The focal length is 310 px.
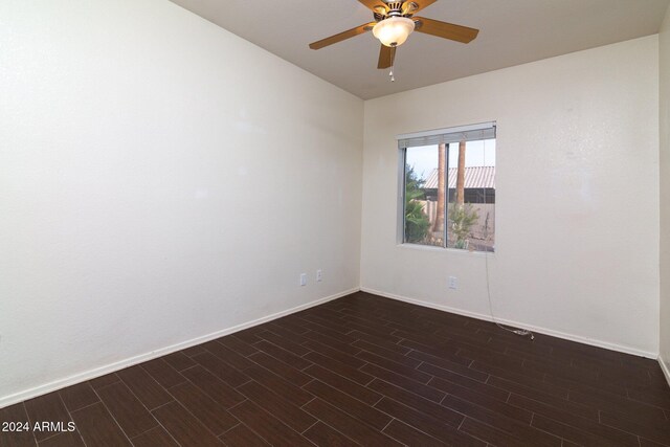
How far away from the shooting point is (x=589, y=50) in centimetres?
278

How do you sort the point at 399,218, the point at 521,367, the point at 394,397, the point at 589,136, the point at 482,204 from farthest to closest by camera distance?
1. the point at 399,218
2. the point at 482,204
3. the point at 589,136
4. the point at 521,367
5. the point at 394,397

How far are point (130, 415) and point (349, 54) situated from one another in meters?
3.22

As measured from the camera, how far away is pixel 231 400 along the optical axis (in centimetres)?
188

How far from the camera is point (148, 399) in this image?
1870mm

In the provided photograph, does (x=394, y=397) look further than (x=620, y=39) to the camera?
No

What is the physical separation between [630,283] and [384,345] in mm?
2134

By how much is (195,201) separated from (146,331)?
1.03 meters

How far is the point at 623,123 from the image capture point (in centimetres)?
265

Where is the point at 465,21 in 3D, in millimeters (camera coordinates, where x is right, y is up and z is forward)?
(1013, 1571, 2438)

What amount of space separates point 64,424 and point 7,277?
870 mm

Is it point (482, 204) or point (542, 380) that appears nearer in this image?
point (542, 380)

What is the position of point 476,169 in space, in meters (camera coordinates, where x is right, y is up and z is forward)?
(1.58, 0.61, 3.50)

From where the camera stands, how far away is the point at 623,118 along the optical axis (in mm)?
2646

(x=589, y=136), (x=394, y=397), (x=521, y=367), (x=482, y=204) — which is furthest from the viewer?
(x=482, y=204)

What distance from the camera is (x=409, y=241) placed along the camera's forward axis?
4.11 metres

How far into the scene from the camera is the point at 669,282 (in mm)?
2232

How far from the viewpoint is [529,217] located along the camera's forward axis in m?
3.09

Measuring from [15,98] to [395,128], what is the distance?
11.3 ft

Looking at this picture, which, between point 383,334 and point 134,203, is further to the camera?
point 383,334

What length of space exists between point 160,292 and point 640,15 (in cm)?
410

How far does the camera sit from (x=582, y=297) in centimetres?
283

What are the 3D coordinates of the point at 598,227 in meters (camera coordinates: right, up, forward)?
(2.32, -0.04, 2.76)
